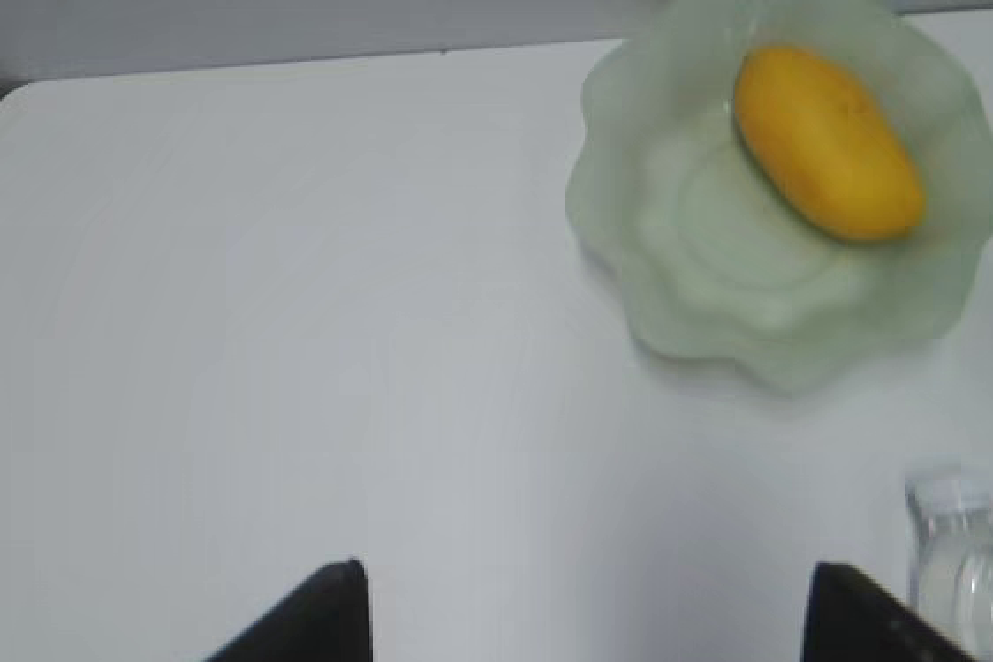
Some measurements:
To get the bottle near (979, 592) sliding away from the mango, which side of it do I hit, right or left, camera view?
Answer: left
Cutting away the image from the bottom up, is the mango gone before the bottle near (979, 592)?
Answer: no
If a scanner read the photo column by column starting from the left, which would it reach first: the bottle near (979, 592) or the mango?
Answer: the mango
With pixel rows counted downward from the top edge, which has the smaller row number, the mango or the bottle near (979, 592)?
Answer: the mango
